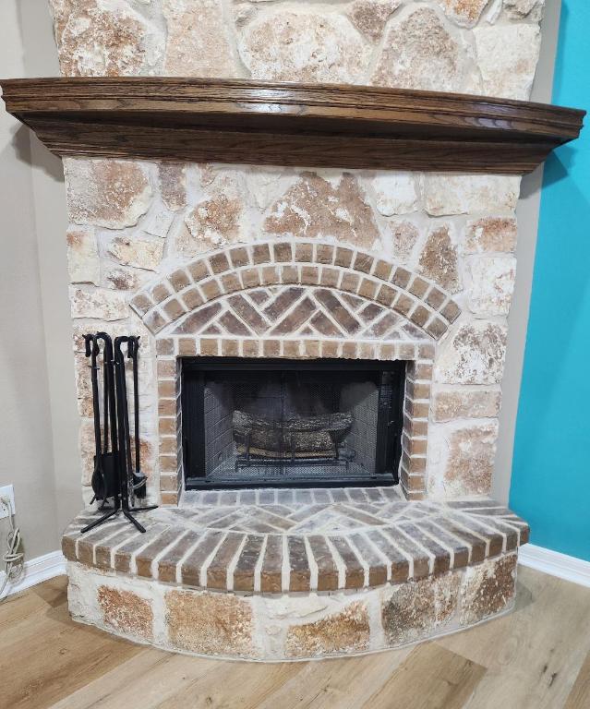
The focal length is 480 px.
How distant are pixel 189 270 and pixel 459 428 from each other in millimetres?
1127

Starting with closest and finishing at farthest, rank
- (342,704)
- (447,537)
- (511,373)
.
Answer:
(342,704)
(447,537)
(511,373)

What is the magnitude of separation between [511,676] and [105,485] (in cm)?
140

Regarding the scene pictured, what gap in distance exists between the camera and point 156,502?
5.73ft

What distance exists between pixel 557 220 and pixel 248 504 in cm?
154

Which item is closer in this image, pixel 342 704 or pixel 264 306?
pixel 342 704

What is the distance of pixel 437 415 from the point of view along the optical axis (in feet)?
5.80

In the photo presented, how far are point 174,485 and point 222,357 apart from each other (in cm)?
49

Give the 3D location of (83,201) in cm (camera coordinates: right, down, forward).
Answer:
(-69, -50, 156)

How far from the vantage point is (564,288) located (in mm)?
1782

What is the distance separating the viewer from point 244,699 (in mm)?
1335

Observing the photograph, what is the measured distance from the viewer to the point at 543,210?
1.79 meters

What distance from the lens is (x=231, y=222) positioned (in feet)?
5.23

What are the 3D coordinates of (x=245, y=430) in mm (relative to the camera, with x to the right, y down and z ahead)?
(-206, 314, 1985)

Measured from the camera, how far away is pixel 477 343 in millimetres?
1746

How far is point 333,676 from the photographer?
1420mm

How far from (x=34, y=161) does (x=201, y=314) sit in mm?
763

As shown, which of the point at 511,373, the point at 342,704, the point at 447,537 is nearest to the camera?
the point at 342,704

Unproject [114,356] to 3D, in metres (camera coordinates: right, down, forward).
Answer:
(-0.60, 0.01, 1.59)

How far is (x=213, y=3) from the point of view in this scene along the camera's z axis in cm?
144

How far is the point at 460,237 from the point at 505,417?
77cm

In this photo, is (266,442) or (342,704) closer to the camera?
(342,704)
